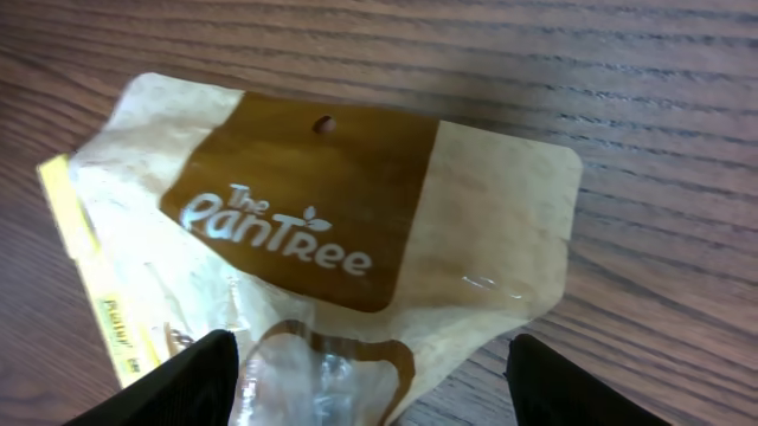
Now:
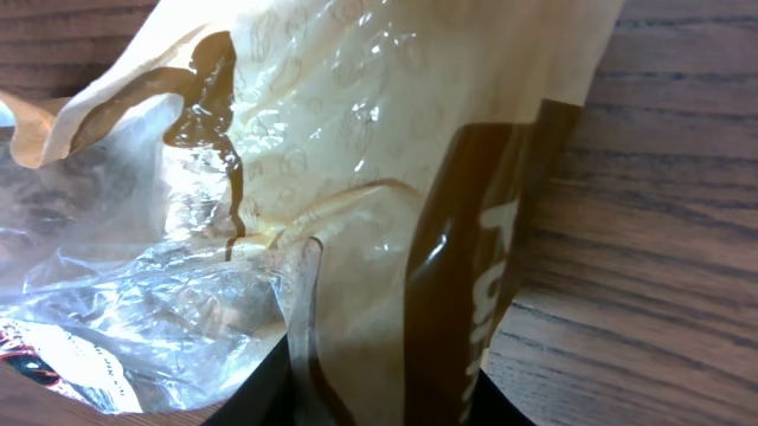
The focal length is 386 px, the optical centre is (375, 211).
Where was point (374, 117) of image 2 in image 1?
out of view
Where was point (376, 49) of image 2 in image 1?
out of view
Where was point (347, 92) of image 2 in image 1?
out of view
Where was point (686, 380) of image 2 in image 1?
out of view
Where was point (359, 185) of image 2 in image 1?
out of view
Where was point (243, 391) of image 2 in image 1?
on the gripper
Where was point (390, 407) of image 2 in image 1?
out of view
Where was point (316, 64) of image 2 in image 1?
out of view
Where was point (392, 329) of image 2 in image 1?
out of view
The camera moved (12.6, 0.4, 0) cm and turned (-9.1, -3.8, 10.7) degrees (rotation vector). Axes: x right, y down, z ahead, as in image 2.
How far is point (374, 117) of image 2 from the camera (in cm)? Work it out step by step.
In image 1: out of view, so can't triangulate
Depth ≈ 9.1 cm
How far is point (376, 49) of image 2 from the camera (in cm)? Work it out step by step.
In image 1: out of view, so can't triangulate
Depth ≈ 8.7 cm
